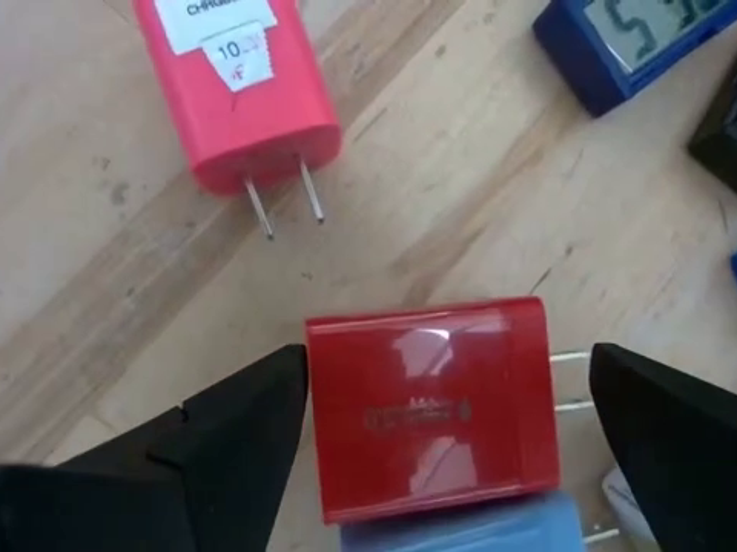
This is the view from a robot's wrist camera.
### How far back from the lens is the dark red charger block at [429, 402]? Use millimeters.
roughly 91 millimetres

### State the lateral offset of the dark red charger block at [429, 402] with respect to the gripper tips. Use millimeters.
5 millimetres left

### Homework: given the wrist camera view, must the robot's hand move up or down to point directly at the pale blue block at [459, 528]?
down

